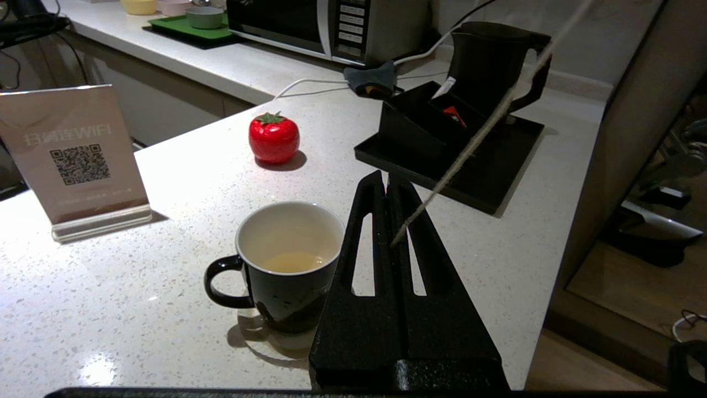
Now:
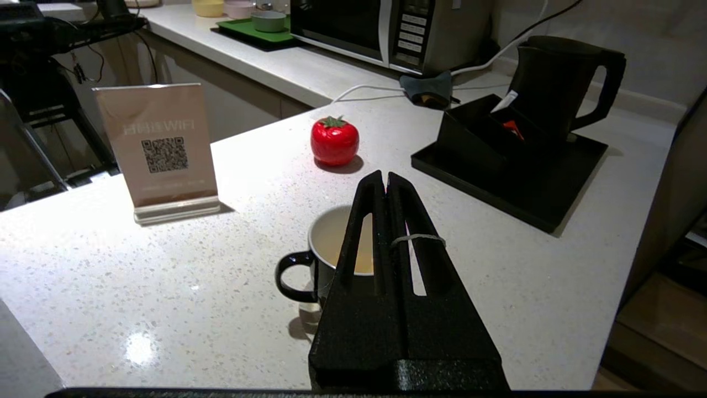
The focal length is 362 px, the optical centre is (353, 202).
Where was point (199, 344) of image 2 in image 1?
[128, 366]
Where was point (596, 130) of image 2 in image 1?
[532, 111]
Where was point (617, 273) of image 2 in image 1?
[554, 247]
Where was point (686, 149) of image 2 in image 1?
[616, 125]
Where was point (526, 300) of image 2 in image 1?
[470, 282]
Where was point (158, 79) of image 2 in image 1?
[90, 84]
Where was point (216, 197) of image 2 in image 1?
[147, 205]
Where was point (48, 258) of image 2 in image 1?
out of view
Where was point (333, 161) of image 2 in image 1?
[273, 158]
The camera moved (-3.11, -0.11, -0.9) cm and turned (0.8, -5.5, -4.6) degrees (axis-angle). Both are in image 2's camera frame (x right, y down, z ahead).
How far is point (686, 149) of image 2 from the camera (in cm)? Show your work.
In image 1: (616, 125)
Lens distortion: small
Corrected for the turn = (616, 125) rotated by (-0.8, 5.5, 4.6) degrees = (678, 149)
Parallax in x = 678 − 686 = -8 px, too small to triangulate
Depth ≈ 87.8 cm
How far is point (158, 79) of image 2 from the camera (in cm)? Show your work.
In image 1: (90, 84)
Lens distortion: small
Corrected for the turn = (90, 84) rotated by (-0.8, 5.5, 4.6) degrees = (150, 78)
Parallax in x = 150 − 158 = -8 px, too small to triangulate
Depth ≈ 142.2 cm
